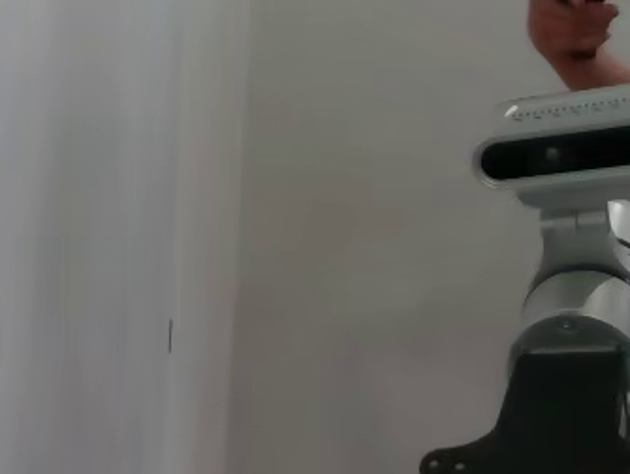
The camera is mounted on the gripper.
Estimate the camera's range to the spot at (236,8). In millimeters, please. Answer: Depth: 1657 millimeters.
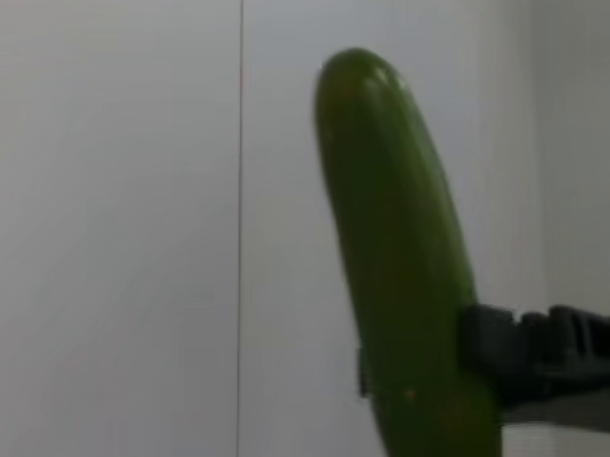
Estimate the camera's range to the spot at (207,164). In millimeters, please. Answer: Depth: 660 millimeters.
